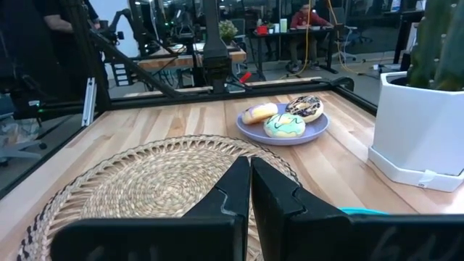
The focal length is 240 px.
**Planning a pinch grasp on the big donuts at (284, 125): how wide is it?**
8.4 cm

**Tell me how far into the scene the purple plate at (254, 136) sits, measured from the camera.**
46.4 cm

